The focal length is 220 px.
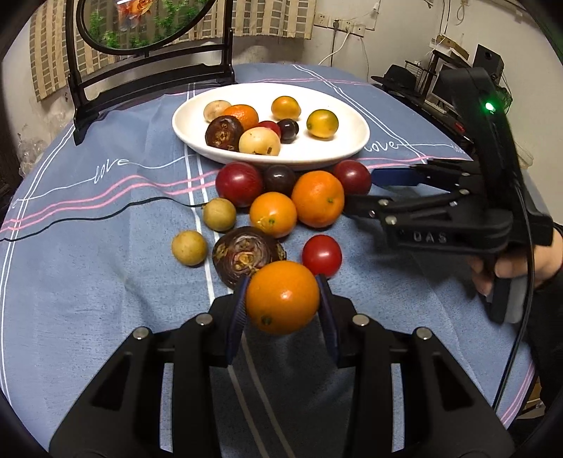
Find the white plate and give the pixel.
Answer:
(352, 148)

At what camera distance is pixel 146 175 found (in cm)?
19.3

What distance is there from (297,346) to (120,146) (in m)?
0.317

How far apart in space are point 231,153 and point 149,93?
1.162 ft

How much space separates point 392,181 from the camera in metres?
0.199

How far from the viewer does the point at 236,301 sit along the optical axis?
91 mm

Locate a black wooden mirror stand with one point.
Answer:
(151, 76)

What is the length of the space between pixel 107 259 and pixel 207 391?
0.498ft

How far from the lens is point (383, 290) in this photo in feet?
0.474

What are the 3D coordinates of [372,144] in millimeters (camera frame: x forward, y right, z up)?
(275, 131, 112)

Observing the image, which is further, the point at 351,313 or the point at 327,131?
the point at 327,131

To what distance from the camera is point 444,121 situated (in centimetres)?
72.0

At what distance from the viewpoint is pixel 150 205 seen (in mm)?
163

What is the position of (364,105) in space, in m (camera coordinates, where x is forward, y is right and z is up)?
(0.364, 0.166, 0.235)

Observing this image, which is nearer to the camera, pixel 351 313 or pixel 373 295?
pixel 351 313

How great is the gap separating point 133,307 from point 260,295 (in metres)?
0.098

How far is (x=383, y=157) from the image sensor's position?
25.6cm

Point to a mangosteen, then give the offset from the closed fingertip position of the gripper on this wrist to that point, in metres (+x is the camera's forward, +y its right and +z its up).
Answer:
(246, 255), offset (0.000, -0.021, 0.015)

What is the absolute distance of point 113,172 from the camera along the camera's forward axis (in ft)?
0.599

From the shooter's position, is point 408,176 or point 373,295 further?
point 408,176

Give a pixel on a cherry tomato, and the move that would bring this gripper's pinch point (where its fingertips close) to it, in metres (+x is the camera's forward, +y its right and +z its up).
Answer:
(321, 255), offset (0.007, 0.026, 0.014)
